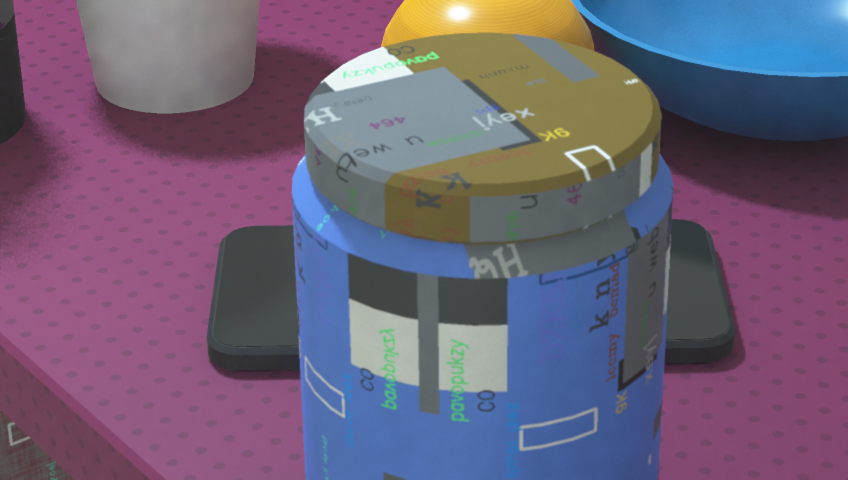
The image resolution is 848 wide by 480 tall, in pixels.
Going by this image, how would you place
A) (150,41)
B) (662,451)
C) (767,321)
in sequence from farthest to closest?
(150,41) → (767,321) → (662,451)

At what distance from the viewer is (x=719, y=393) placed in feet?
1.977

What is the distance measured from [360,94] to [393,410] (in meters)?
0.072

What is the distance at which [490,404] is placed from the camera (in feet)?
1.574

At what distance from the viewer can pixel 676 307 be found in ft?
2.055

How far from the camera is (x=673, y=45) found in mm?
786

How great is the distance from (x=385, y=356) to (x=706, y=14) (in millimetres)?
356

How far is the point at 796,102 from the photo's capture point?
0.685 meters

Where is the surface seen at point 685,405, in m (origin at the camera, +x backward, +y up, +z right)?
(-0.598, -0.046, 0.072)

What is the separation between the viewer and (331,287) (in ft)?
1.587

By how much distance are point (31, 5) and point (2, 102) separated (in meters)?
0.116

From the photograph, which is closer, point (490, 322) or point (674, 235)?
point (490, 322)

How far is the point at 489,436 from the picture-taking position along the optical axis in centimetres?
48.4

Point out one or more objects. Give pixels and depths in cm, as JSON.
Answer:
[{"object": "jar", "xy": [482, 264], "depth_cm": 46.4}]

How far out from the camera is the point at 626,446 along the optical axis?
503 millimetres

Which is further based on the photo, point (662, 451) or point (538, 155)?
point (662, 451)

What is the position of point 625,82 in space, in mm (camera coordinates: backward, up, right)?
(-500, 36, 46)

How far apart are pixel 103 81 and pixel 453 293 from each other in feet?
1.071
